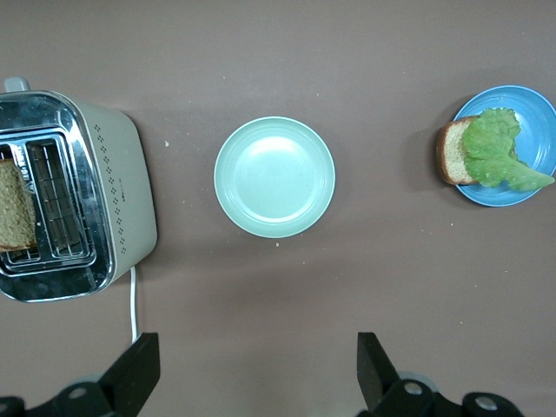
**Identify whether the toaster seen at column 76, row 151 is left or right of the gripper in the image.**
left

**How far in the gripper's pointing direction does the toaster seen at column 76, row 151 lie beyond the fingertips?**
0.230 m

